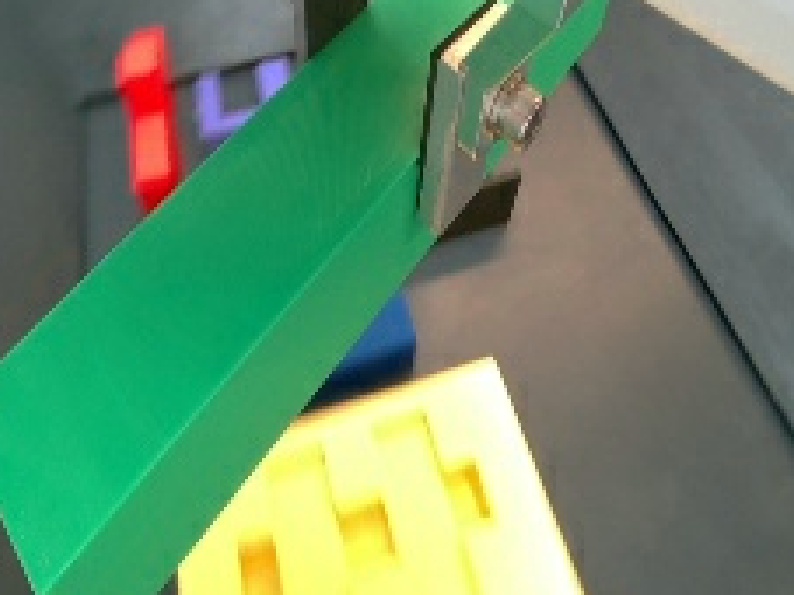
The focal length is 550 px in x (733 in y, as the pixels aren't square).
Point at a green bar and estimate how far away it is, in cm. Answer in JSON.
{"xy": [197, 341], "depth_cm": 12.2}
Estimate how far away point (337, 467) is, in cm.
35.7
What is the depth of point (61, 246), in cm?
47.6
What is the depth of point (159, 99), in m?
0.483
